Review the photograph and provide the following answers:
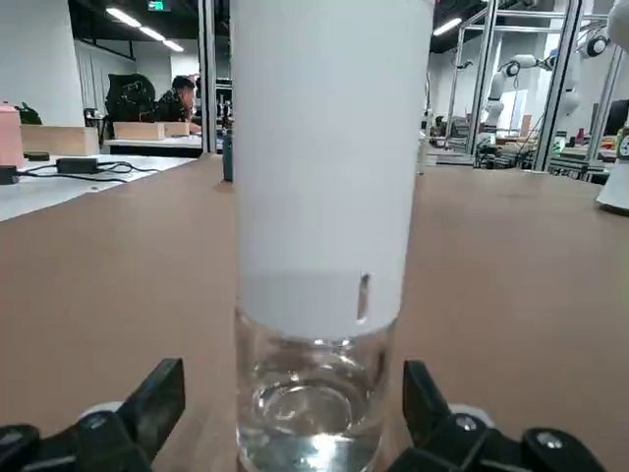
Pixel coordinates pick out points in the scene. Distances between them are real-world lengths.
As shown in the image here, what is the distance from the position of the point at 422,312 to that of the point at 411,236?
0.211m

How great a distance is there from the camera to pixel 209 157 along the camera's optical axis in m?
1.286

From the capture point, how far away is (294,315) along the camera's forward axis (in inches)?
4.66

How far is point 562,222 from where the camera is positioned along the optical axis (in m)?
0.592

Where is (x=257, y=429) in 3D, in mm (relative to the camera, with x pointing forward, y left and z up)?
(134, 21, -66)

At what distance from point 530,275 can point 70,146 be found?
141.8 cm

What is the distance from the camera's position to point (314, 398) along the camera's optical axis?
0.419 feet

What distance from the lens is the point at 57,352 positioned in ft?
0.711

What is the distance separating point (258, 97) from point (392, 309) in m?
0.078

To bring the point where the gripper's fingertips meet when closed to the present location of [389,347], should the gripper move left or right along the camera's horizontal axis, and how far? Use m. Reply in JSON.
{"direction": "right", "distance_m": 0.034}

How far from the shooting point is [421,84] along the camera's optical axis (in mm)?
109

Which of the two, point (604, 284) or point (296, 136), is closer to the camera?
point (296, 136)

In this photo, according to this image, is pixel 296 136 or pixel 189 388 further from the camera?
pixel 189 388

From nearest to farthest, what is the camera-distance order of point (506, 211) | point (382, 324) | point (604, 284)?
point (382, 324) < point (604, 284) < point (506, 211)

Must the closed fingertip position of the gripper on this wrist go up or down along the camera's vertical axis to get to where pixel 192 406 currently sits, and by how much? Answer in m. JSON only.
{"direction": "down", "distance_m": 0.028}

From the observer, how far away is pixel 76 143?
1271 millimetres

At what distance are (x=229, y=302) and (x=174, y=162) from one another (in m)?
0.977

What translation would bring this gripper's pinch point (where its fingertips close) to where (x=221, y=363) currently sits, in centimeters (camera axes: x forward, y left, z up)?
(5.9, 4.5, -1.8)

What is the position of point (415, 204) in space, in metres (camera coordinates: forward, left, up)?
(0.680, -0.177, 0.067)

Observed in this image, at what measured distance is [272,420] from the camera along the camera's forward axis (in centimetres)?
13.1

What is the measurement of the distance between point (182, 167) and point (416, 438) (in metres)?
1.014

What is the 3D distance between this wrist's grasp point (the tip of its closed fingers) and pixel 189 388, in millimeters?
72

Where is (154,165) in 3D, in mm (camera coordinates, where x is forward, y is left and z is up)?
(1056, 449, 211)

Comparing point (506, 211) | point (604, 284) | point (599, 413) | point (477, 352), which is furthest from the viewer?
point (506, 211)

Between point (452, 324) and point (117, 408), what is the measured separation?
222mm

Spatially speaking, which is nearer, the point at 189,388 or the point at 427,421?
the point at 427,421

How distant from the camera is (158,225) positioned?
1.561 feet
